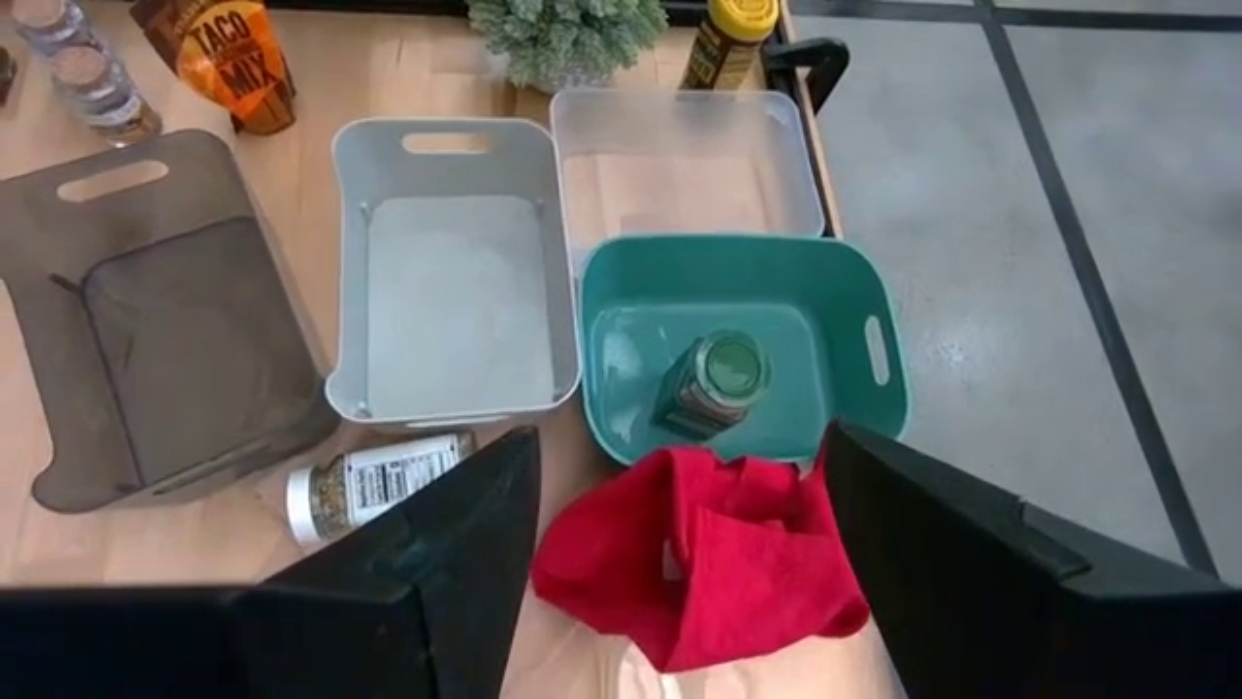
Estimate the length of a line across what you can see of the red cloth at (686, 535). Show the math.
True size ≈ 10.7 cm
Edges: (667, 448), (715, 663)
Size in the image = √((715 - 667)² + (663 - 448)²) = 220 px
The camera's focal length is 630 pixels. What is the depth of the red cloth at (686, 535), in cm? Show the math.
Depth = focal length · true size / size in the image = 630 · 10.7 / 220 = 30.6 cm
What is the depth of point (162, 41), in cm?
38.5
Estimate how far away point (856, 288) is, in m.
0.43
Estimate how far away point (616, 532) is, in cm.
38.2
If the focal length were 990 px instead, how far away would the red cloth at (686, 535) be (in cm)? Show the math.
Depth = focal length · true size / size in the image = 990 · 10.7 / 220 = 48.1 cm
